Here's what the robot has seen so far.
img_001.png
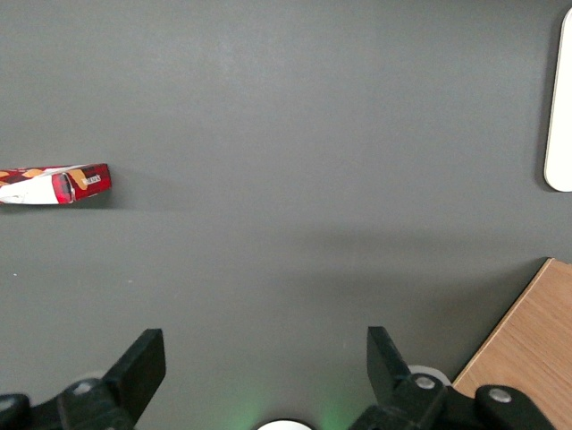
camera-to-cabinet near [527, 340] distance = 51 centimeters
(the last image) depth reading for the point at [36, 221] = 57 centimeters
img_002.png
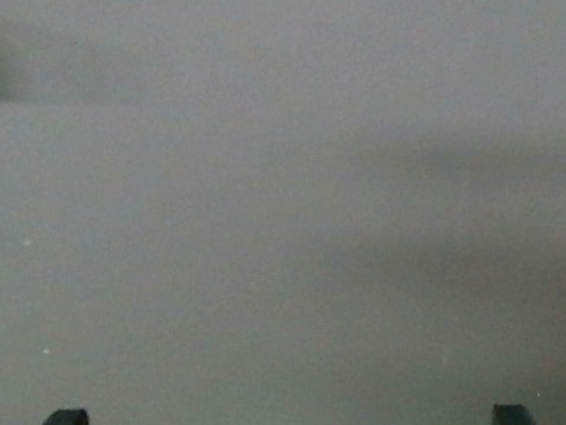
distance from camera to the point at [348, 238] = 59 centimeters
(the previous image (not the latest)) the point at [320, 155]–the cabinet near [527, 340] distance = 41 centimeters
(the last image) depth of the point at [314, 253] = 60 centimeters
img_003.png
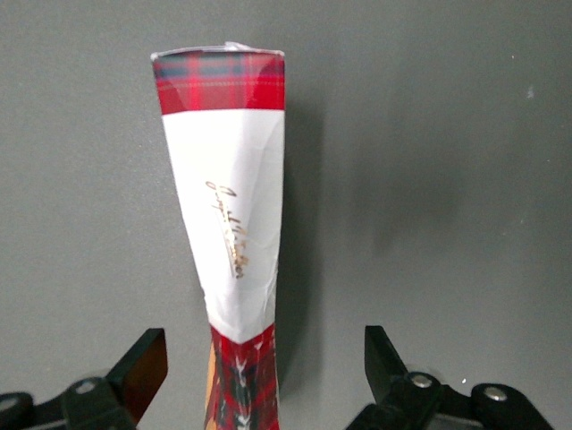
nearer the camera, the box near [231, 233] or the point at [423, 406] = The point at [423, 406]
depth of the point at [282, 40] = 20 centimeters
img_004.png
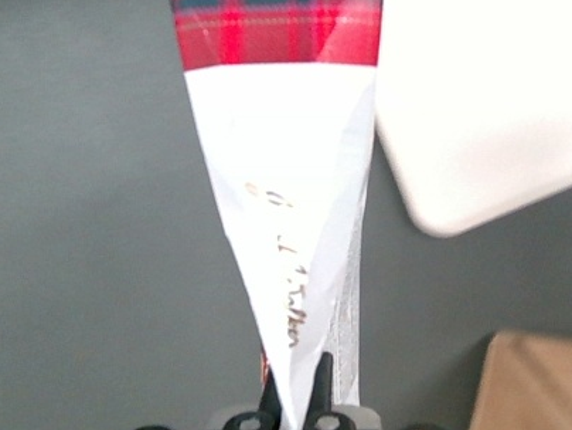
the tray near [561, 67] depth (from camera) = 44 centimeters
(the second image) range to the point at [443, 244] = 58 centimeters
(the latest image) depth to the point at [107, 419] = 54 centimeters
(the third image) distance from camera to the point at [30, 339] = 23 centimeters
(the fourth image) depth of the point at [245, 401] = 53 centimeters
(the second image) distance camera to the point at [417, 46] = 52 centimeters
